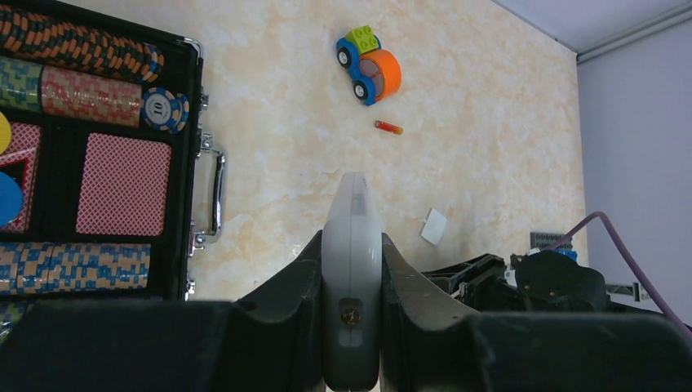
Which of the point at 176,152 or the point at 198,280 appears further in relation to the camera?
the point at 198,280

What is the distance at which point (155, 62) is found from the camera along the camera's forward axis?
0.325 m

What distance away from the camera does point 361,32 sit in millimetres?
456

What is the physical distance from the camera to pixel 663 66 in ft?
2.451

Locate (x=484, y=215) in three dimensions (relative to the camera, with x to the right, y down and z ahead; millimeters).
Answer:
(227, 33, 602)

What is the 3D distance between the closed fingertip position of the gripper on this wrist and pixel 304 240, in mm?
286

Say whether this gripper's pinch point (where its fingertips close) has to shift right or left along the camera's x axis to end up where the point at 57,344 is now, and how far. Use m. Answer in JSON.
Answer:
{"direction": "left", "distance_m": 0.027}

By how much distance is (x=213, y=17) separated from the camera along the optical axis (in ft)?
1.306

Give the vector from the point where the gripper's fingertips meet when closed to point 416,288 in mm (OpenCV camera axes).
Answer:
(16, 4, -60)

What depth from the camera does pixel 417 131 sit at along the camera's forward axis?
0.542 m

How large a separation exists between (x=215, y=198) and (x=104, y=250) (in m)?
0.111

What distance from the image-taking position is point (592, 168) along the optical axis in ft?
2.775

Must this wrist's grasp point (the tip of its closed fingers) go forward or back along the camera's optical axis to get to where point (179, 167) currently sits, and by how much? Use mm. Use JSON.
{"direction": "forward", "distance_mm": 187}

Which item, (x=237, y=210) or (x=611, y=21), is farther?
(x=611, y=21)

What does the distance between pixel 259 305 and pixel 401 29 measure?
1.838 feet

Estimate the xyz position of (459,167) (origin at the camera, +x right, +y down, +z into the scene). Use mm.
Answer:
(179, -47, 584)

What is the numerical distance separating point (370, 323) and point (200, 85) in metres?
0.329

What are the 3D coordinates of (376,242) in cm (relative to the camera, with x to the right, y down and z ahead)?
(0.7, 1.3, 9.7)

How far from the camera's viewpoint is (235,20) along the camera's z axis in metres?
0.411

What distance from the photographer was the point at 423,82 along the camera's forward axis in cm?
56.1

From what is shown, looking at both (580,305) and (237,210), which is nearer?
(580,305)

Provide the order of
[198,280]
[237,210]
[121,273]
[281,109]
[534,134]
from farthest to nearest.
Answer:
1. [534,134]
2. [281,109]
3. [237,210]
4. [198,280]
5. [121,273]

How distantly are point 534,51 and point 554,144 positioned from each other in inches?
8.08

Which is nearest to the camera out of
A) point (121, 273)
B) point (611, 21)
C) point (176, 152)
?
point (121, 273)

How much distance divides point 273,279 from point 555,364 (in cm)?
7.5

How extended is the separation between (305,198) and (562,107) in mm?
664

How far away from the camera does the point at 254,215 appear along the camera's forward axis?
398 millimetres
